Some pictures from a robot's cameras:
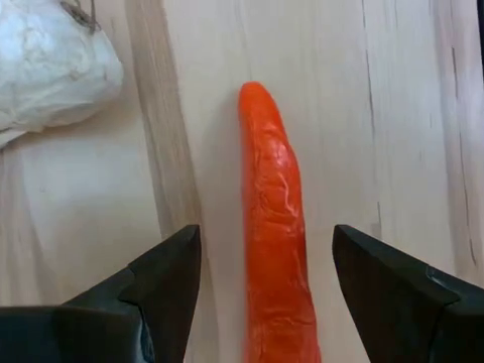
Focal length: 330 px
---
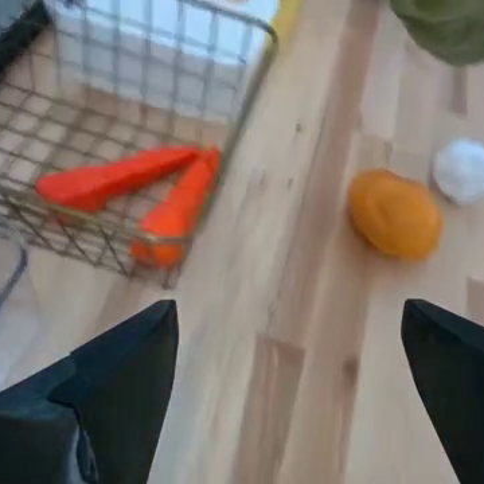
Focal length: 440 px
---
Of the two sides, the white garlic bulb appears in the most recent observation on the right.
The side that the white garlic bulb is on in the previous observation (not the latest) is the left.
